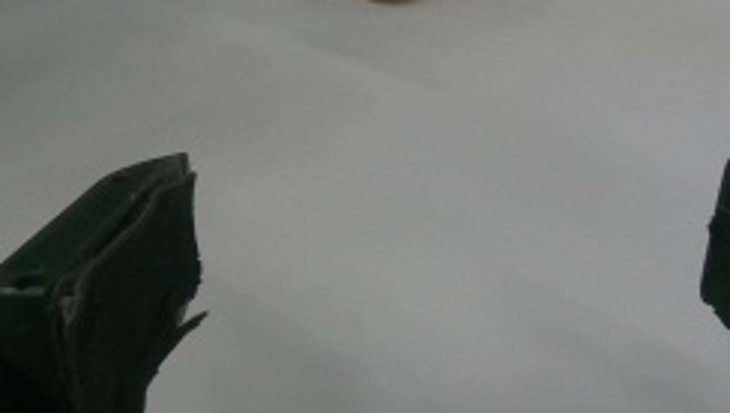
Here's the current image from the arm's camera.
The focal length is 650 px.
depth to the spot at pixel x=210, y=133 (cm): 23.6
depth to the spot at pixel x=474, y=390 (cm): 16.0
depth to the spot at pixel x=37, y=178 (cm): 22.4
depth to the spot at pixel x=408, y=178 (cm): 21.4
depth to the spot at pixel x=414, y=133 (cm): 23.0
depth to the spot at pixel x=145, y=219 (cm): 8.1
